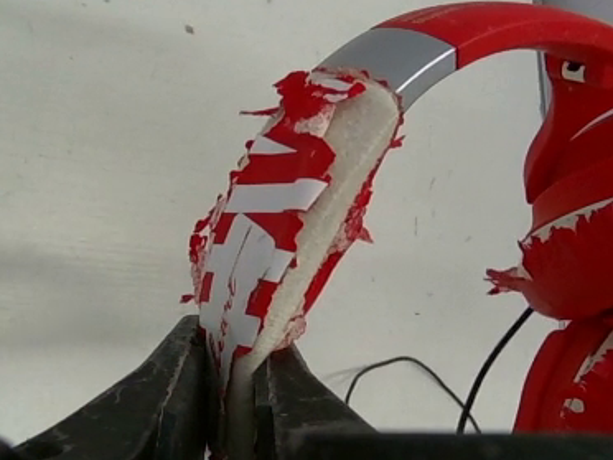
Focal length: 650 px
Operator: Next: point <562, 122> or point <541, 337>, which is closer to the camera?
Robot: Point <562, 122>.
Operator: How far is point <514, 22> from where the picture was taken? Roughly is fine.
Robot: ~13 cm.
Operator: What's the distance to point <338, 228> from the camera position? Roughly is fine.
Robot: ~11 cm.
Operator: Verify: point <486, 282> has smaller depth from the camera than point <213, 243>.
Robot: No.
